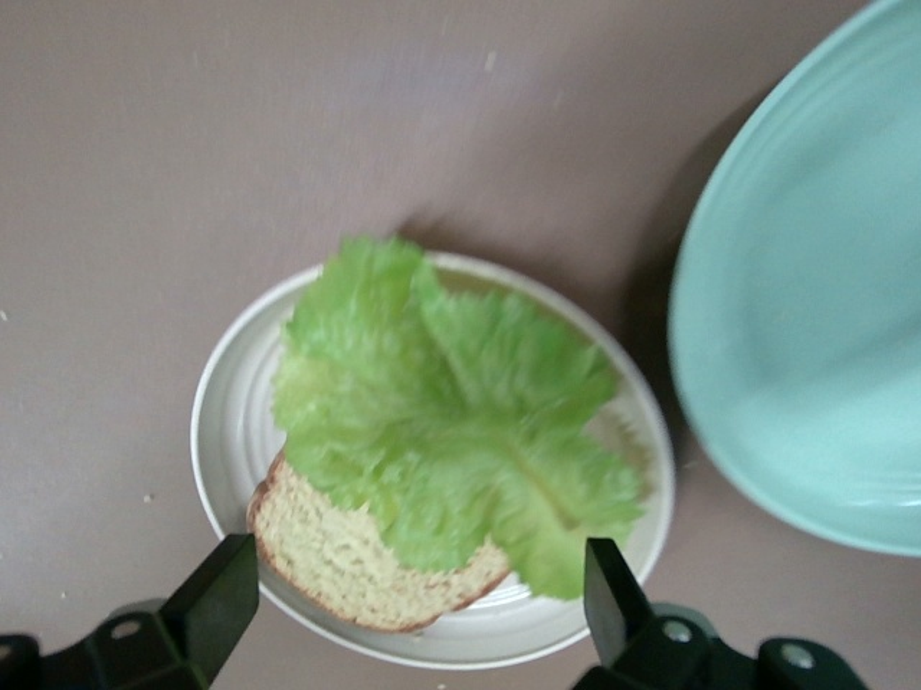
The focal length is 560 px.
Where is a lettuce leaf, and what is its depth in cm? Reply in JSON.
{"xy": [448, 417], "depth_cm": 19.7}
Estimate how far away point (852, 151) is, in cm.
17.9
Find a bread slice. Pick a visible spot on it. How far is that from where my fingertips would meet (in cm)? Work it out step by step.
Where the fingertips would meet: pixel (427, 550), depth ≈ 16.4 cm
Bread slice: pixel (346, 555), depth ≈ 24.0 cm
Forward = object depth − fingertip depth = 24.0 − 16.4 = 7.6 cm
Right of the fingertips ≈ -4.0 cm
Down from the fingertips ≈ 3.0 cm
Straight-line distance = √(forward² + right² + down²) = √(7.6² + (-4.0)² + 3.0²) = 9.1 cm
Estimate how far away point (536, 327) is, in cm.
17.1
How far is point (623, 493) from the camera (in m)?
0.212
